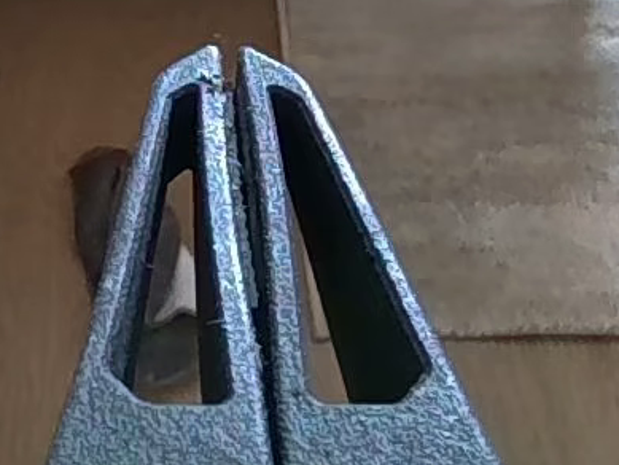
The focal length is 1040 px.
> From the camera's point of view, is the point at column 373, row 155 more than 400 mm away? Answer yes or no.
Yes.
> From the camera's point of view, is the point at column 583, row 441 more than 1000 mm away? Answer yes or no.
No.
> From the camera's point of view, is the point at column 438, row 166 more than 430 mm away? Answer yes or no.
Yes.
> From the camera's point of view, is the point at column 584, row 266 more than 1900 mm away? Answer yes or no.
No.
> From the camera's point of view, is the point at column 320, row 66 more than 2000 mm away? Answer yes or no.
No.
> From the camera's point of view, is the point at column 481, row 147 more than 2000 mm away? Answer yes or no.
No.
